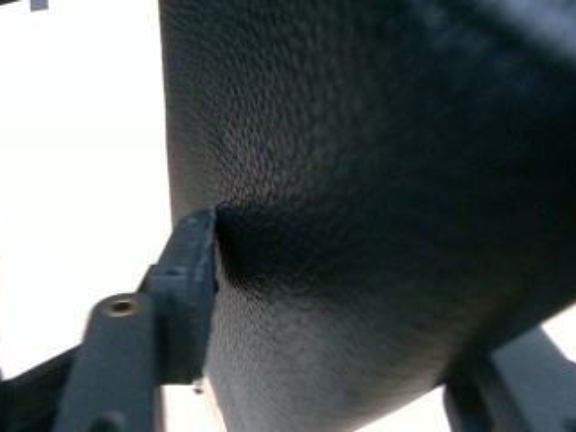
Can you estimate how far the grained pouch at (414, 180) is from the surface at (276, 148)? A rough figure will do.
0.03 meters
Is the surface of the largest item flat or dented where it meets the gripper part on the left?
Dented
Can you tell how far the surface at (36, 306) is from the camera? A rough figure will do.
0.21 meters
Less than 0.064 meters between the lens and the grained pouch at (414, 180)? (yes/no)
Yes
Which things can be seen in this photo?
A black grained leathery item, dark gripper parts and a bright white background.
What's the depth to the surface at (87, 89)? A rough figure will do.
0.33 meters
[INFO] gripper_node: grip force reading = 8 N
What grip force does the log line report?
8 N
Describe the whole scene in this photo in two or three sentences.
A black, leathery item with a pebbled grain fills most of the view, very close to the camera. Dark gripper parts show at the lower left and lower right, with the left one against the item. The background is bright white and partly washed out.
